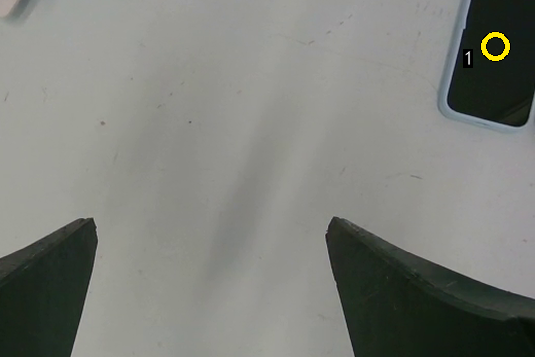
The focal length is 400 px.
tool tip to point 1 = 0.354 m
